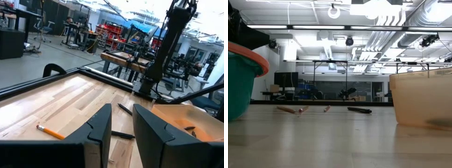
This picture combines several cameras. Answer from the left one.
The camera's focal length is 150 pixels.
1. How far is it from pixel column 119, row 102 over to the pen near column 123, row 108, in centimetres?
Roughly 5.0 centimetres.
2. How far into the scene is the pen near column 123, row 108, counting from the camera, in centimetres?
Roughly 56.6 centimetres.
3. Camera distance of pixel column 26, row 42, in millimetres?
Roughly 3622 millimetres.
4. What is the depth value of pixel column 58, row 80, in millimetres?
Roughly 633 millimetres.
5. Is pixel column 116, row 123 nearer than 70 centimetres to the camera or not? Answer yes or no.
Yes.
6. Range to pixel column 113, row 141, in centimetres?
Roughly 38.1 centimetres.
